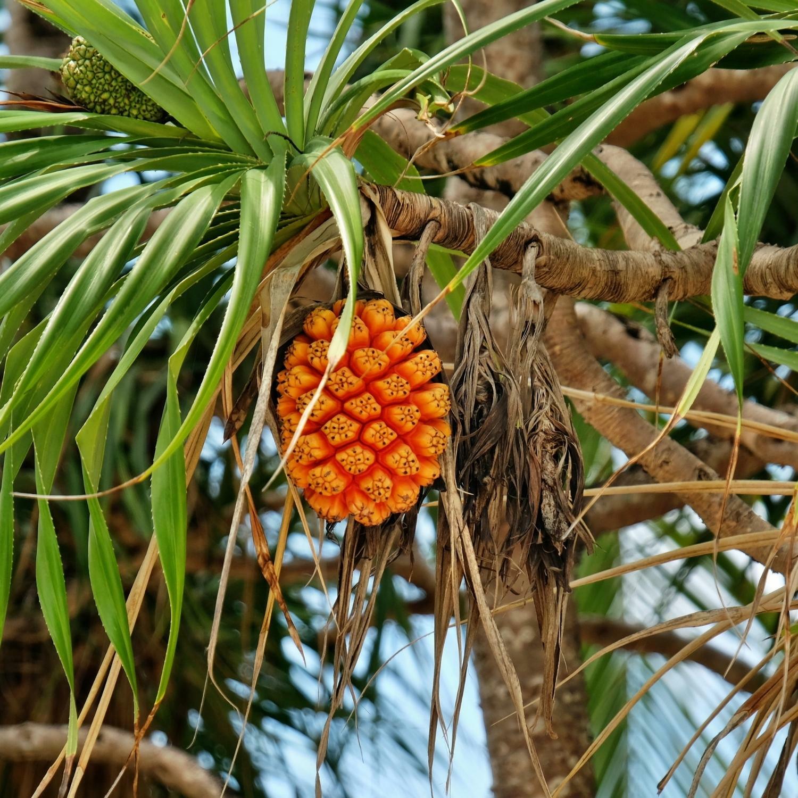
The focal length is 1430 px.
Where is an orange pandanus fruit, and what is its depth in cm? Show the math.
Pixel: (363, 414)
Edge pixels: (362, 302), (366, 524)
Size in the image = √((366 − 362)² + (524 − 302)²) = 222 px
Physical size ≈ 19.6 cm
Distance from the camera = focal length × physical size / size in the image = 1430 × 19.6 / 222 = 126.3 cm
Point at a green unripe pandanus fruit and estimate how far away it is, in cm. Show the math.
Pixel: (104, 85)
Edge pixels: (64, 57), (158, 121)
Size in the image = √((158 − 64)² + (121 − 57)²) = 114 px
Physical size ≈ 11.5 cm
Distance from the camera = focal length × physical size / size in the image = 1430 × 11.5 / 114 = 144.3 cm
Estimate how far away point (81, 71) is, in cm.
143.6
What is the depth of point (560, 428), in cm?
136.8
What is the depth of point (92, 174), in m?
1.32
